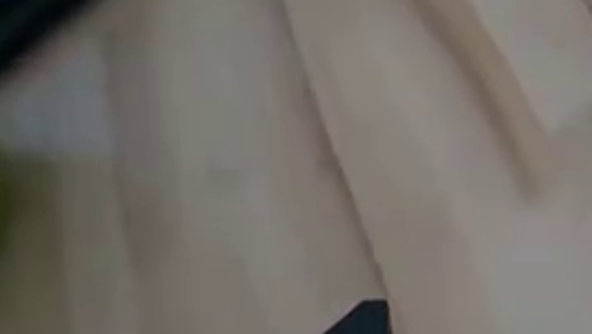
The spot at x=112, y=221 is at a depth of 44.5 centimeters.
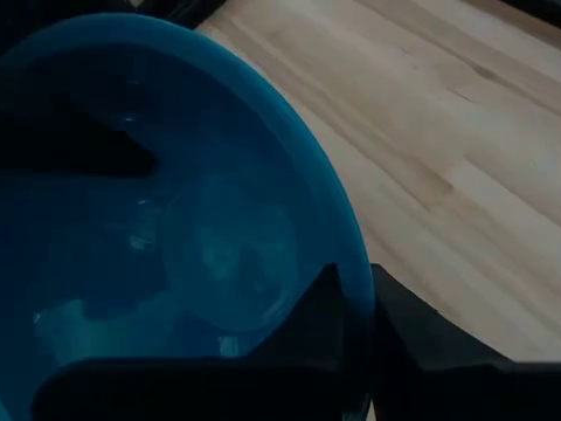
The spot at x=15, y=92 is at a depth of 10.0 centimeters.
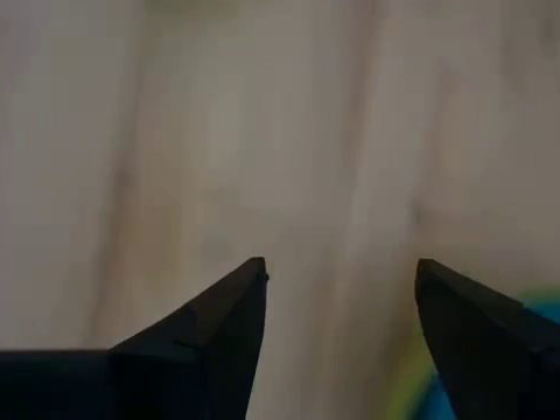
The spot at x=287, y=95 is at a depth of 23.5 centimeters.
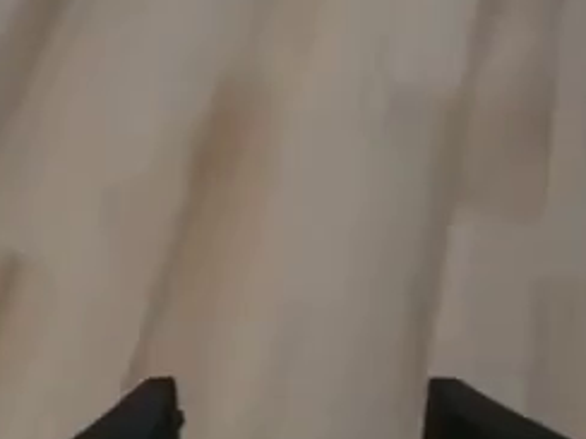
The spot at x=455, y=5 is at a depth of 48.4 centimeters.
